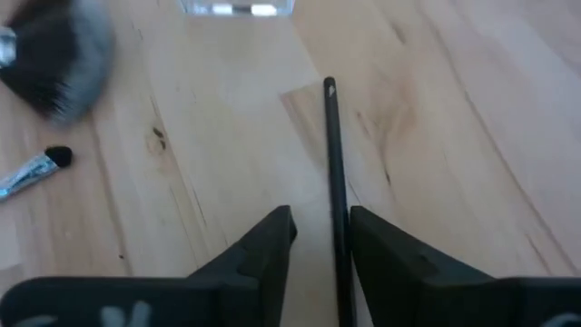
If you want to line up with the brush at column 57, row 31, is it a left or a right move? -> Pretty sure it's left.
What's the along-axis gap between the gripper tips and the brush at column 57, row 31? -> 3.4 cm.
